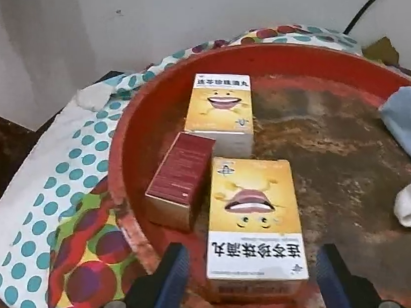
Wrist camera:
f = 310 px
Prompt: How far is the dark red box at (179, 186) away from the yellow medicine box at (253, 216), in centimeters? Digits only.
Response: 5

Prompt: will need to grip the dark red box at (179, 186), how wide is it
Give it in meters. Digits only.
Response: 0.03

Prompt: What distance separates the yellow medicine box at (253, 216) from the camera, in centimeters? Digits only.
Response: 16

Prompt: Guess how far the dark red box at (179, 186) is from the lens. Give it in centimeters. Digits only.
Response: 17

